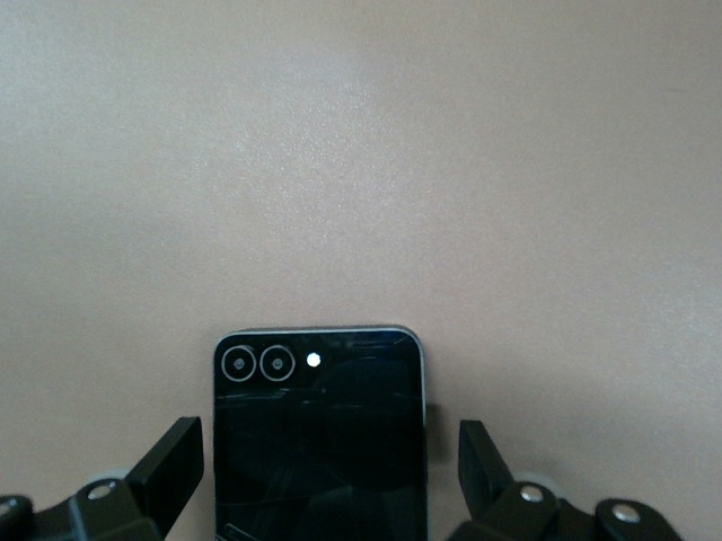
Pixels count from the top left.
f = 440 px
Determine how far the end effector tips are from the small black phone near (319, 416). No need to be exact.
Answer: 20mm.
